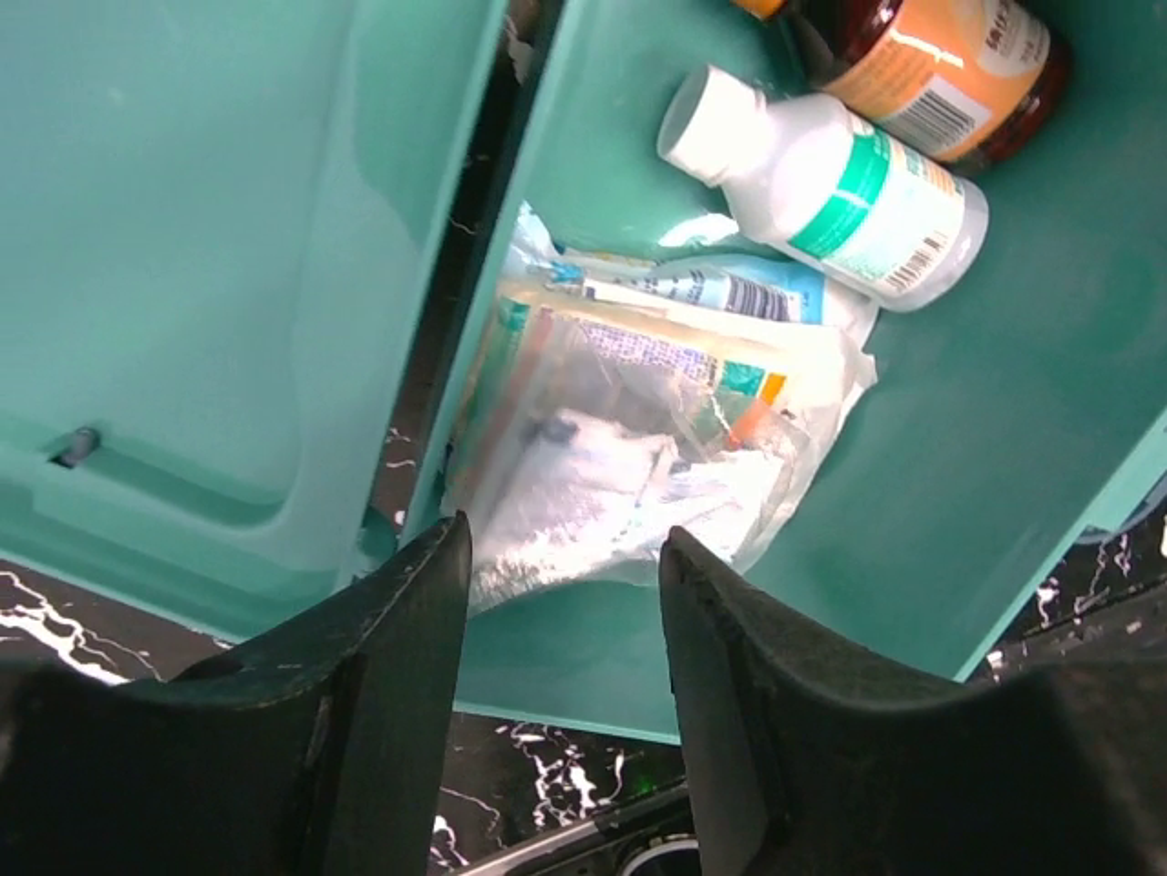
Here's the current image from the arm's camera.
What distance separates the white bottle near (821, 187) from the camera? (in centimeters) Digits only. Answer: 20.2
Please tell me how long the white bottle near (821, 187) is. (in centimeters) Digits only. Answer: 10.3
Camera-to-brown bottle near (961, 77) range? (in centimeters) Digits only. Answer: 19.2
